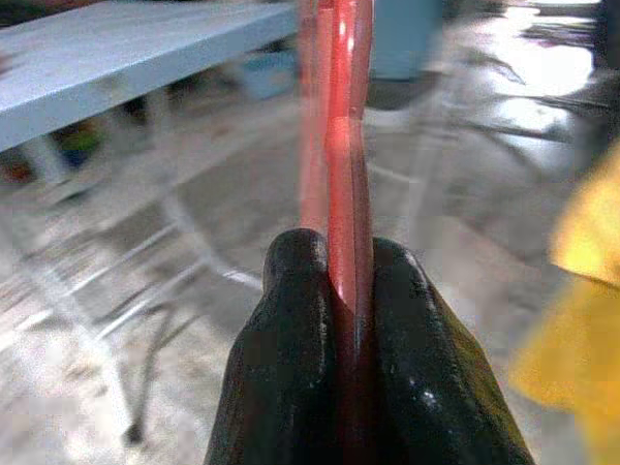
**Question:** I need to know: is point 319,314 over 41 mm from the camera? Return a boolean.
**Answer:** true

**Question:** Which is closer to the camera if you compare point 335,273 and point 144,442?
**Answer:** point 335,273

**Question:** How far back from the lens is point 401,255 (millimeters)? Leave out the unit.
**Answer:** 79

